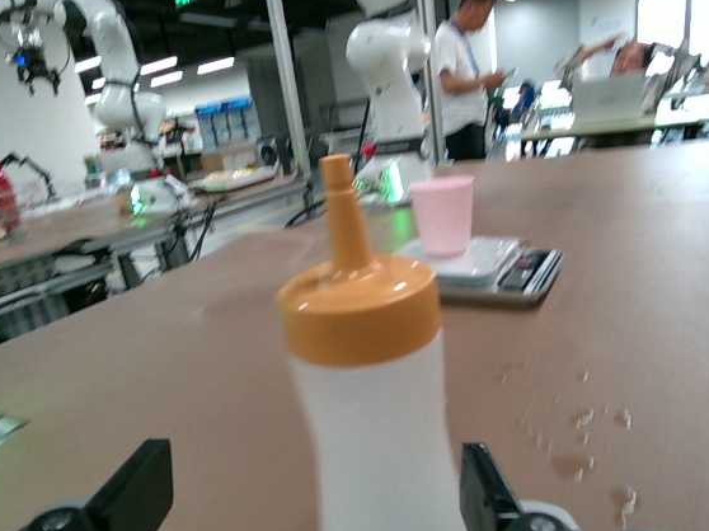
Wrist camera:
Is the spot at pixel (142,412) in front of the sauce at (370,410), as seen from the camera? no
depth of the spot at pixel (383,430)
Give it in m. about 0.157 m
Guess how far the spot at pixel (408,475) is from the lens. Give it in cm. about 16.5 cm
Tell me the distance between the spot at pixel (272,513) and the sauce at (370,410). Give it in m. about 0.173 m
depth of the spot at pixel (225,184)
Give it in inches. about 75.1 in
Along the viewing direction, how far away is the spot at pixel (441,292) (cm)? about 54.3 cm
